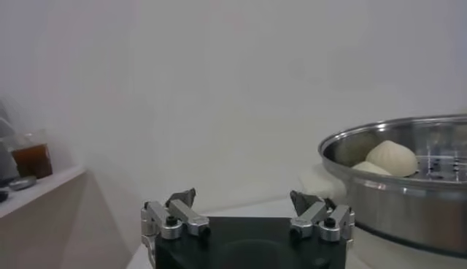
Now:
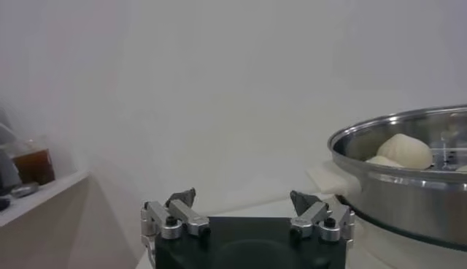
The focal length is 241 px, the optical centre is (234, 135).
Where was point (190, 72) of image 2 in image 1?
[189, 73]
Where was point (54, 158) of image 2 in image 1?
[52, 153]
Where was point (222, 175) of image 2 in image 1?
[217, 174]
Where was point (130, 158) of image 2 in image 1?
[128, 154]
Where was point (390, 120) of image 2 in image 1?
[378, 127]
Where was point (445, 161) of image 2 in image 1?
[429, 169]
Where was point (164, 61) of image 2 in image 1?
[164, 61]
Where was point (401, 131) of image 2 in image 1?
[389, 138]
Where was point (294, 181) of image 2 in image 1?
[288, 183]
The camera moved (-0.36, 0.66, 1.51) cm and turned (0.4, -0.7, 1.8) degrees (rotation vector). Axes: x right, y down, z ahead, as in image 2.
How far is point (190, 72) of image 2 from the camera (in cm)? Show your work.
Match in image 1: (189, 73)
Lens distortion: small
Without the rotation = (189, 73) rotated by (-0.4, 0.7, -1.8) degrees = (190, 76)
Shift in y = 76 - 72 = 4 px, too small to triangulate
Estimated depth ~ 62.0 cm
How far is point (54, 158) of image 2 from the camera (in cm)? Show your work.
Match in image 1: (52, 153)
Lens distortion: small
Without the rotation = (52, 153) rotated by (-0.4, 0.7, -1.8) degrees = (57, 160)
Shift in x = 57 - 54 = 3 px, too small to triangulate
Estimated depth ~ 67.3 cm
